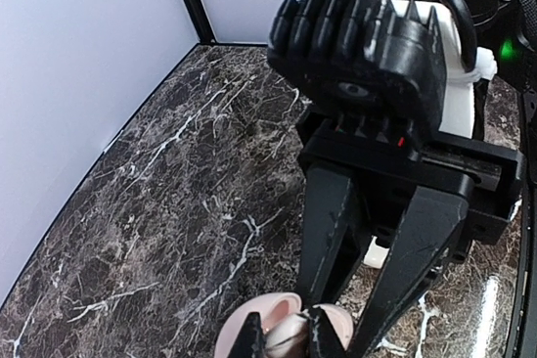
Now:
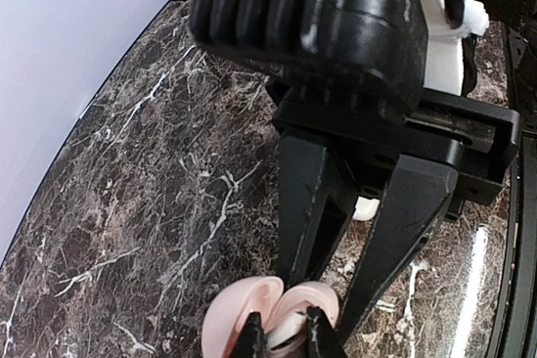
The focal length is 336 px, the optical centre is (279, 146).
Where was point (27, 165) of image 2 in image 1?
[49, 192]
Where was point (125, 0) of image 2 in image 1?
[155, 41]
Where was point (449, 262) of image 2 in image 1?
[460, 309]
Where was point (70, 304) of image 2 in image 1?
[83, 331]
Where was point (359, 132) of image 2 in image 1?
moved
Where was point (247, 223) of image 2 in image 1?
[267, 266]
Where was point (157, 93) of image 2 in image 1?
[183, 135]
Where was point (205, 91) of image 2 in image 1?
[231, 137]
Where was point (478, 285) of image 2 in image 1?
[488, 331]
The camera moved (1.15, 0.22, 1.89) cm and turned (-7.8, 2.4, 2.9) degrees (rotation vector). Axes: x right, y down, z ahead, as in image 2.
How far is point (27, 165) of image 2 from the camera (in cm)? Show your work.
In image 1: (49, 192)
Lens distortion: too large to triangulate
Depth ≈ 49.9 cm
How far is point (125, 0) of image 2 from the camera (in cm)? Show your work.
In image 1: (155, 41)
Lens distortion: too large to triangulate
Depth ≈ 64.4 cm
